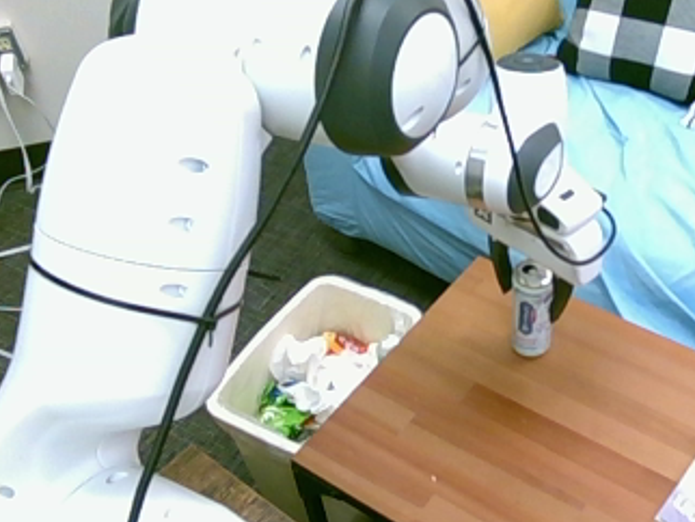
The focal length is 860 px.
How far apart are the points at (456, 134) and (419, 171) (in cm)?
5.3
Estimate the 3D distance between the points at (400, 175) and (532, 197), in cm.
13.8
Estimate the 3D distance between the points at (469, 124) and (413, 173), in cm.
7.6
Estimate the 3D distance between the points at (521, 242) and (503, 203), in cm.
18.7
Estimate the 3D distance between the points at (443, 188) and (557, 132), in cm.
12.9
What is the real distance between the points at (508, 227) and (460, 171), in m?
0.20
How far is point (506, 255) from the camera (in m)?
1.10
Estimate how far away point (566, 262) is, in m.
0.99
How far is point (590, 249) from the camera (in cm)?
97.0
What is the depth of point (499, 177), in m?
0.84
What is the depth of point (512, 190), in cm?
84.3
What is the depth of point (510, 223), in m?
1.04
